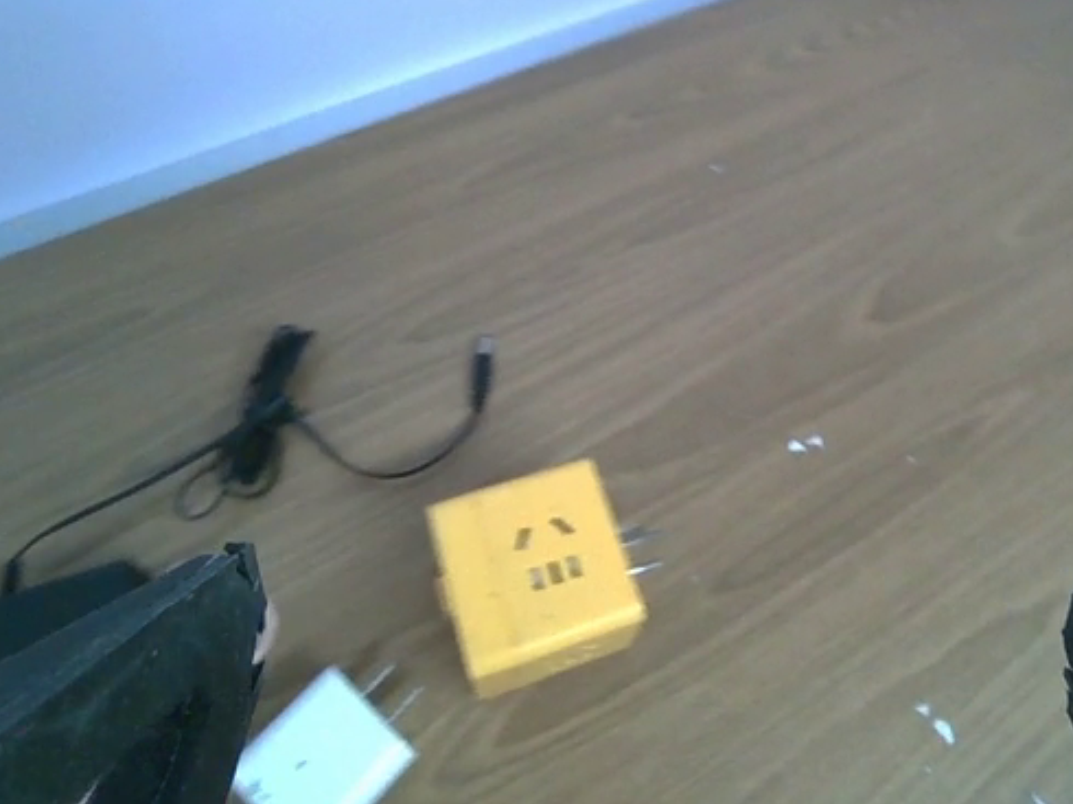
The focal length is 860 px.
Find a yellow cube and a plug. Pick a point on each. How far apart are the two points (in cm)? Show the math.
Yellow cube: pixel (537, 592), depth ≈ 27.9 cm
Plug: pixel (329, 756), depth ≈ 27.4 cm
Gap across the image ≈ 8.5 cm
Depth gap = 27.9 - 27.4 = 0.5 cm
Total distance = √(gap across the image² + depth gap²) = √(8.5² + 0.5²) = 8.5 cm
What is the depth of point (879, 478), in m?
0.381
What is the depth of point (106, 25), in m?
0.345
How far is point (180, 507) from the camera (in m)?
0.335
